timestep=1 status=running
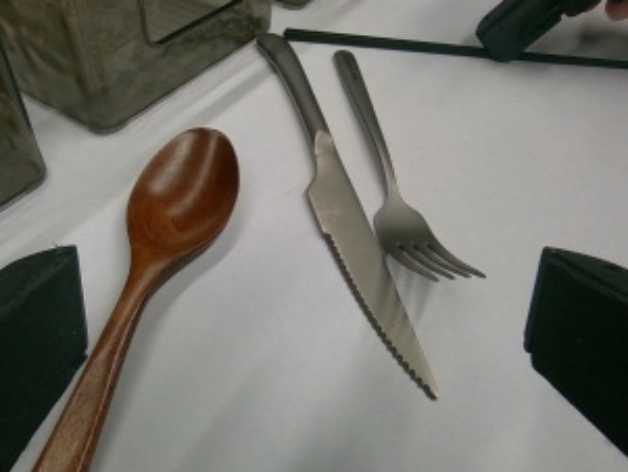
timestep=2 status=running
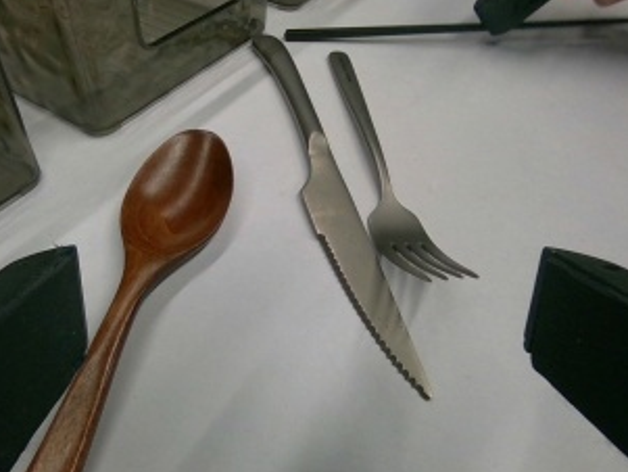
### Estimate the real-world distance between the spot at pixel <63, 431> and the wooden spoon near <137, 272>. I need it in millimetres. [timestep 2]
54

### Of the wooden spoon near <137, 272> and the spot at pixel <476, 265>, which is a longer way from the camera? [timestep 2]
spot at pixel <476, 265>

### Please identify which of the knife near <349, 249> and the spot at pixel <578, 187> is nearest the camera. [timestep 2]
knife near <349, 249>

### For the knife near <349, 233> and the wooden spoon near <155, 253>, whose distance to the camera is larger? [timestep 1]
knife

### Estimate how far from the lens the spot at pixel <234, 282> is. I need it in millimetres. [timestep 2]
169

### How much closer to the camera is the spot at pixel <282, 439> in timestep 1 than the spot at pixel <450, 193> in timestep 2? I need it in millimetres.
83

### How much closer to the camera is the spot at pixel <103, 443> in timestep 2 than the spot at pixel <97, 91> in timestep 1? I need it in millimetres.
68

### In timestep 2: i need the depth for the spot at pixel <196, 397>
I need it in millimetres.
139

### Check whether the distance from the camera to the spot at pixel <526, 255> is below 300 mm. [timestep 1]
Yes

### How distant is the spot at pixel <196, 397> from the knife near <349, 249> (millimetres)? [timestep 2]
81

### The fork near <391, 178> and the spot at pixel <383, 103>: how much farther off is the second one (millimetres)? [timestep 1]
44

